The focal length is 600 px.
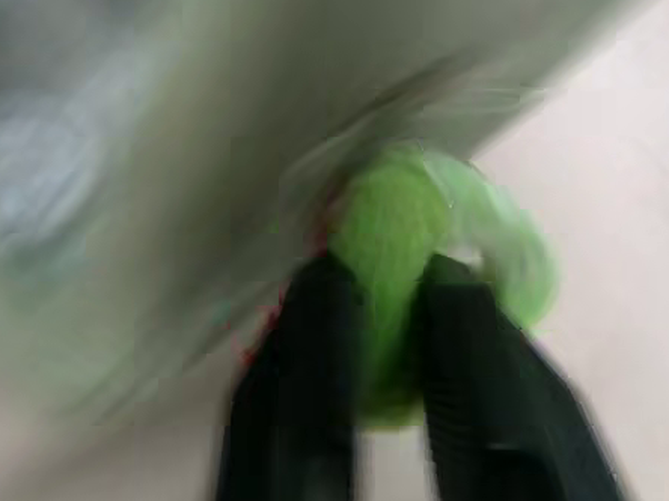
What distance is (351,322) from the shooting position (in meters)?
0.073

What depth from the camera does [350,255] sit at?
85 mm

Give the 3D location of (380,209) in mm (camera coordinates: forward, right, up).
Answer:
(86, 7, 6)

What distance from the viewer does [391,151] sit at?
0.304 ft

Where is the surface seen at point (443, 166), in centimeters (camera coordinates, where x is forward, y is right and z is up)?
(9.2, 1.7, 1.3)

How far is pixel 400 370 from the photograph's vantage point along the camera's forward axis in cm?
8.3

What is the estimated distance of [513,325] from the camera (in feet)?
0.249

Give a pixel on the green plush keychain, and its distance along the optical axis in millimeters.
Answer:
[425, 232], 86 millimeters

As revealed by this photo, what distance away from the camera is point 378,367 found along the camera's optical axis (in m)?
0.083

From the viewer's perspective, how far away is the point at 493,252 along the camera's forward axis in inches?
4.00

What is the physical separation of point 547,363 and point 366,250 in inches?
1.09

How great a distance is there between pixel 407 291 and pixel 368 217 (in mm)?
12

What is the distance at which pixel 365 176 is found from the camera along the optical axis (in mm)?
89
